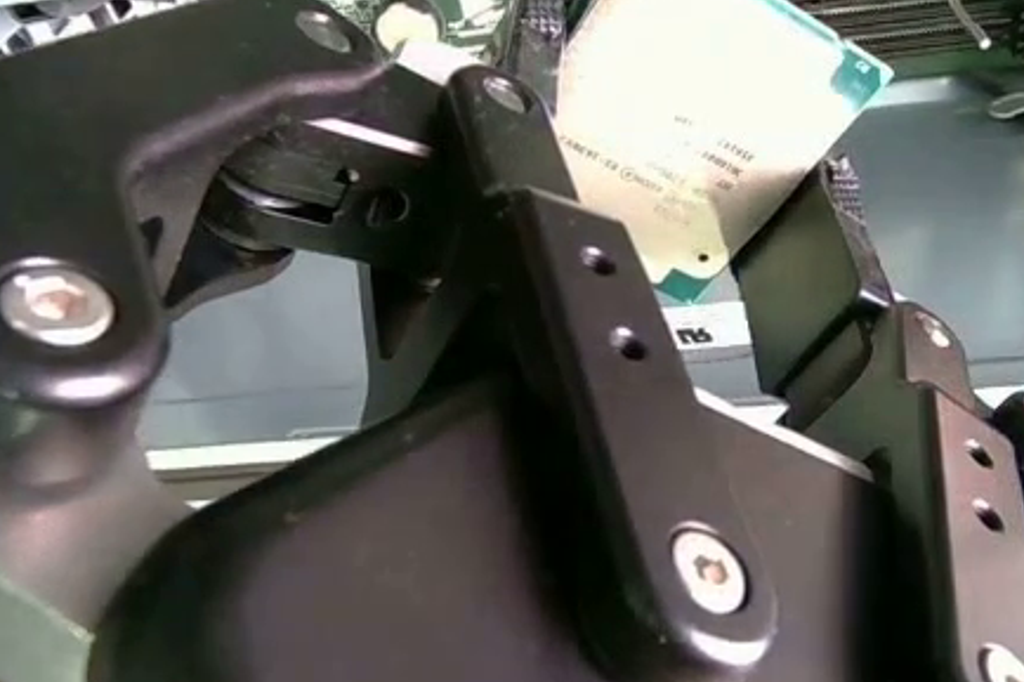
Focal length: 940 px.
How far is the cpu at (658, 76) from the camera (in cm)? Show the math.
Actual size ≈ 4.6 cm
Endpoints: (575, 2), (789, 194)
Size in the image = √((789 − 575)² + (194 − 2)²) = 288 px
Depth = focal length × actual size ÷ size in the image = 940 × 4.6 ÷ 288 = 15.0 cm
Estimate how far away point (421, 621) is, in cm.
6.1
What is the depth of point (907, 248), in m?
0.261
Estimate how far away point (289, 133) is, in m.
0.101
